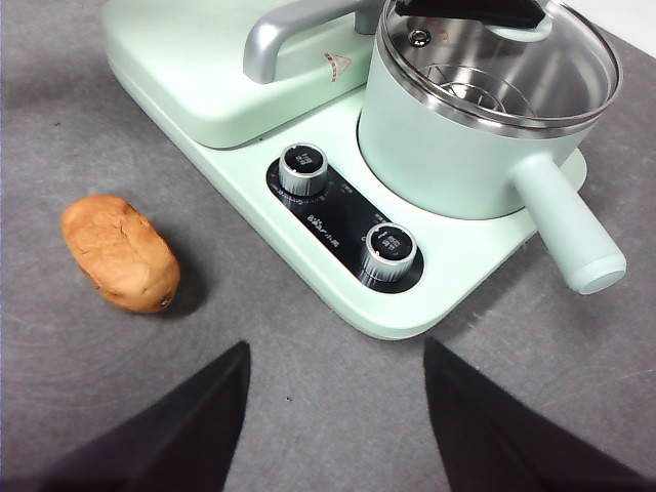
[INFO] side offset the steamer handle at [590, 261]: 13.2 cm to the right
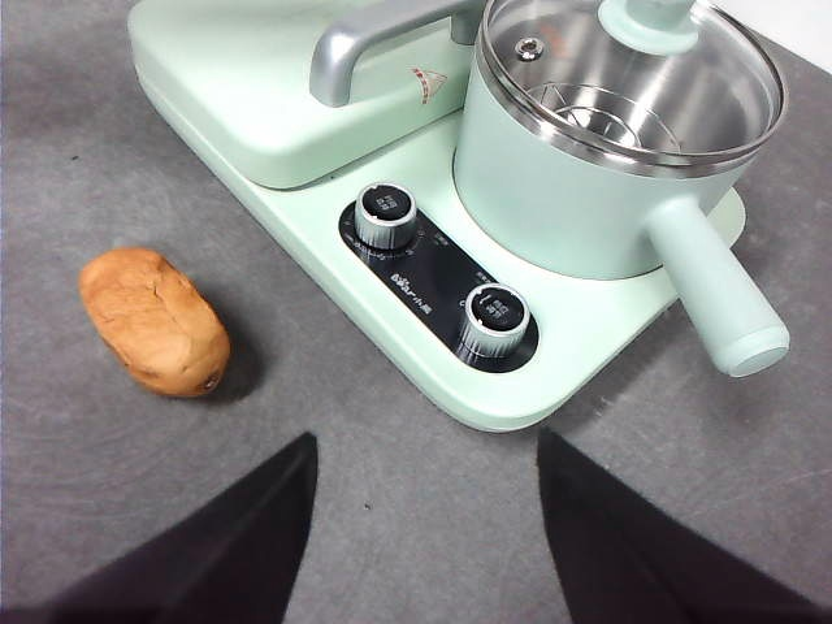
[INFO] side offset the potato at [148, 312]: 13.9 cm to the left
